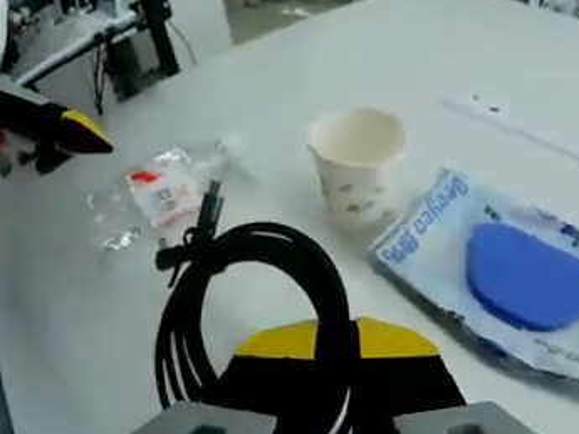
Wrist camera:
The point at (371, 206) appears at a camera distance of 9.8 inches.
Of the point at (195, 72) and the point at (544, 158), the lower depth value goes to the point at (544, 158).
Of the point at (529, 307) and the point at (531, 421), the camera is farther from the point at (529, 307).
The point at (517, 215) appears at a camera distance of 9.4 inches.
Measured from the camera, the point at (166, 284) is 11.0 inches away.
